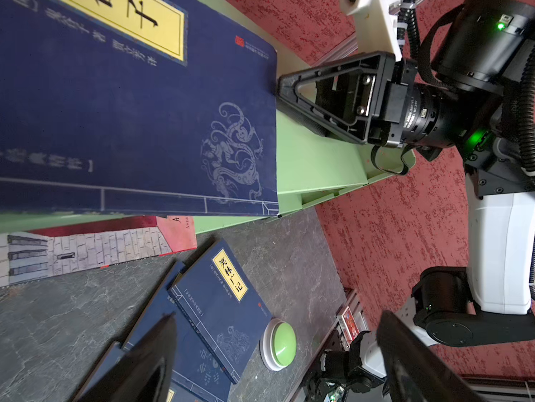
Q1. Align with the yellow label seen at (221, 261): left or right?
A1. Left

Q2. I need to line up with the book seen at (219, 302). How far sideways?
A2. Left 10.1cm

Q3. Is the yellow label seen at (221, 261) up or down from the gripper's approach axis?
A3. Down

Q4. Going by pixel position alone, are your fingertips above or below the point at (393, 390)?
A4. Above

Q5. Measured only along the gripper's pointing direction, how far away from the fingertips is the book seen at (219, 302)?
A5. 22.8cm

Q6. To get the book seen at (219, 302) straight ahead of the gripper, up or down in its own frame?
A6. Down

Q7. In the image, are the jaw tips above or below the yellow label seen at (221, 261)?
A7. Below

